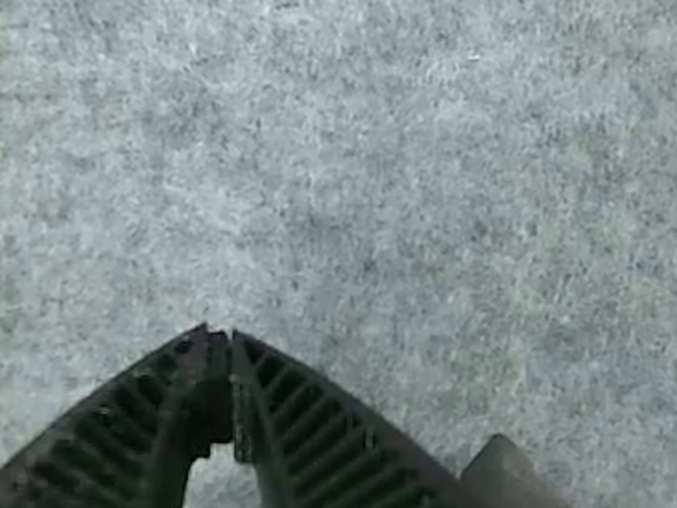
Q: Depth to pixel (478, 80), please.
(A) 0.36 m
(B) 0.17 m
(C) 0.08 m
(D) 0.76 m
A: B
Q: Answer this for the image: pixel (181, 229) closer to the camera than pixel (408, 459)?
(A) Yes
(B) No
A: B
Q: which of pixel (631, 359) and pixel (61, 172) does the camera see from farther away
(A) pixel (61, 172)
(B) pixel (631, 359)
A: B
